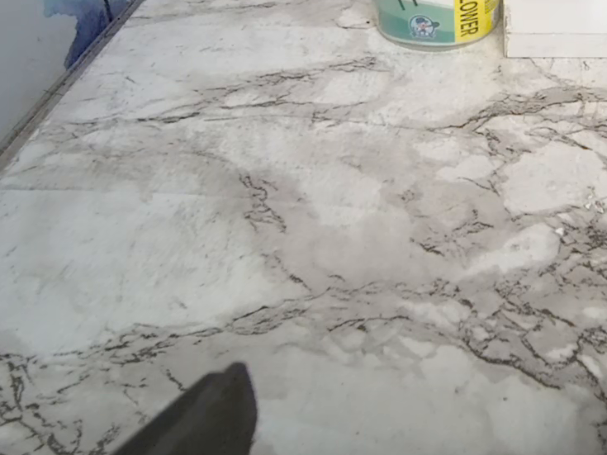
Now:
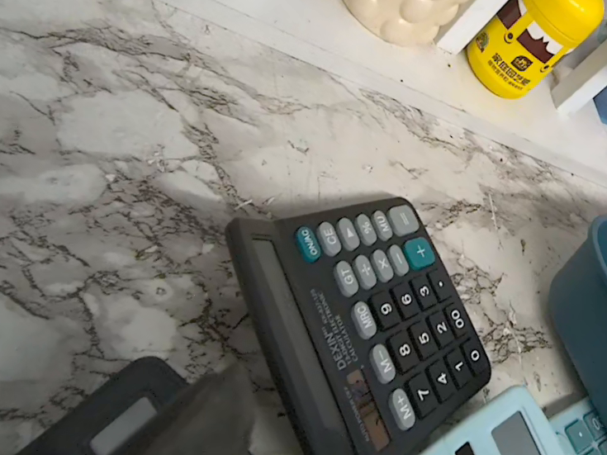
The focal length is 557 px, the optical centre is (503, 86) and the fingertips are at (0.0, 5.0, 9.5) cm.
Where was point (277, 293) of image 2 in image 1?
out of view
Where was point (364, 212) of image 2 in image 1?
out of view
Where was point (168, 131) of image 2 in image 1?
[592, 171]
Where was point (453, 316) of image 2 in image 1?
out of view
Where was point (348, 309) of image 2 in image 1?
out of view
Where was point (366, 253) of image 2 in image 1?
out of view
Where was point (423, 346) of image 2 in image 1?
out of view
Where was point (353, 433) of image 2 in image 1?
out of view
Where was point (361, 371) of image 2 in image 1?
out of view
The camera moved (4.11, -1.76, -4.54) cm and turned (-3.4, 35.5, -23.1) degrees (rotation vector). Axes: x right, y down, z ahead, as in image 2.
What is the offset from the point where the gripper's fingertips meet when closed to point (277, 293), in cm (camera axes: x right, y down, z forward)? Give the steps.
Match in image 1: out of view, so can't triangulate
Depth ≈ 24.4 cm
Right of the camera ≈ -9.9 cm
Down from the camera ≈ 8.5 cm
Offset = (right, down, depth) - fingertips = (-9.9, 8.5, 24.4) - (0.0, 5.0, 9.5) = (-9.9, 3.5, 14.9) cm
Would the fingertips close on that exact spot? no
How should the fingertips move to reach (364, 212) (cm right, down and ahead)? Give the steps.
Match in image 1: out of view, so can't triangulate
Depth ≈ 32.6 cm
Right of the camera ≈ -8.1 cm
Down from the camera ≈ 6.9 cm
Offset = (right, down, depth) - fingertips = (-8.1, 6.9, 32.6) - (0.0, 5.0, 9.5) = (-8.1, 1.9, 23.1) cm
Would the fingertips close on that exact spot? no
